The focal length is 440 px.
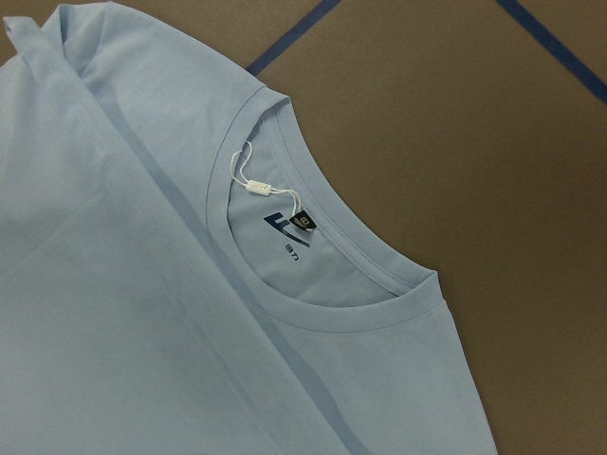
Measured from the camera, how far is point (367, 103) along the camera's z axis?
12.15 inches

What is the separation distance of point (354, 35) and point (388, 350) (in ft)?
0.73

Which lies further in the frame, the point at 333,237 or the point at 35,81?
the point at 35,81

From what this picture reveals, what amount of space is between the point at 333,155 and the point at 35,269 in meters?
0.25

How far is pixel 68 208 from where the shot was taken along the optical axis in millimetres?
345

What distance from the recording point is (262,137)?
12.48 inches

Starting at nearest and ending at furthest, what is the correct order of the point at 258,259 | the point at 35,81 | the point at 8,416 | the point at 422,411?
the point at 422,411 → the point at 258,259 → the point at 8,416 → the point at 35,81

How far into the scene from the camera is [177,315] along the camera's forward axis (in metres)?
0.32

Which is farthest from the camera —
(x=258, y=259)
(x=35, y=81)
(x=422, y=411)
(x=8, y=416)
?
(x=35, y=81)

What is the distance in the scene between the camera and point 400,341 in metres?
0.29

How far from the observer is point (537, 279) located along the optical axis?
0.28m

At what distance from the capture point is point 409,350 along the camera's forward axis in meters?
0.28

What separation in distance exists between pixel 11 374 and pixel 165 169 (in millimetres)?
199

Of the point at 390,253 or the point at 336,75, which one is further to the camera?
the point at 336,75

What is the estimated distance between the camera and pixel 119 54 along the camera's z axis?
13.78 inches

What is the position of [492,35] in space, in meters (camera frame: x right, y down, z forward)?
(0.128, -0.130, 0.298)

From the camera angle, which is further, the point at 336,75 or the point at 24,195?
the point at 24,195

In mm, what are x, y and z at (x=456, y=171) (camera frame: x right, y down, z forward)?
(101, -37, 292)

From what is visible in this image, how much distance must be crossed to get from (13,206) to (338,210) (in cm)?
26.4

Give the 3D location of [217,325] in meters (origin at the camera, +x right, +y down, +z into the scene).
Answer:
(-0.062, 0.070, 0.311)

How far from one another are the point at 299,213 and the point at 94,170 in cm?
16.9

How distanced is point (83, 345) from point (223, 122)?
0.646 feet

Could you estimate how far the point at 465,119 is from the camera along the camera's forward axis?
0.968 ft
